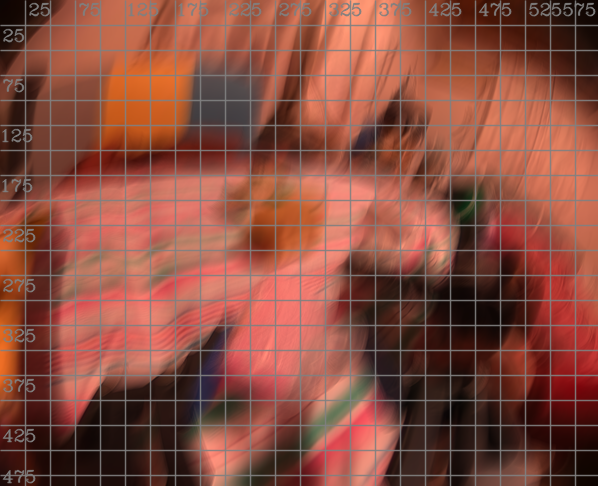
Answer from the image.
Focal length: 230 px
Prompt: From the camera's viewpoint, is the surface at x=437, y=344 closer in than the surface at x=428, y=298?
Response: no

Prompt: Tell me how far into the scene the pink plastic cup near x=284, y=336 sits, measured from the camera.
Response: Close to 94 mm.

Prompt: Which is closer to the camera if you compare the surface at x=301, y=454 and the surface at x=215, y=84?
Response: The surface at x=301, y=454, I think.

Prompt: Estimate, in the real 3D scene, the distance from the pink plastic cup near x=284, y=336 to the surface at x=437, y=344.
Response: Somewhere around 146 mm.

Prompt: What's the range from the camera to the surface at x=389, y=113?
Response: About 1957 mm.

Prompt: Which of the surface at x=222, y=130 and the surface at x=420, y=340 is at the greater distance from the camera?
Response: The surface at x=222, y=130, by depth.

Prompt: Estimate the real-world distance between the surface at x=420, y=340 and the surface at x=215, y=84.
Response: That's roughly 1144 mm.

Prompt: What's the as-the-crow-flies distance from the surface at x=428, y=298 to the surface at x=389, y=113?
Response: roughly 2612 mm

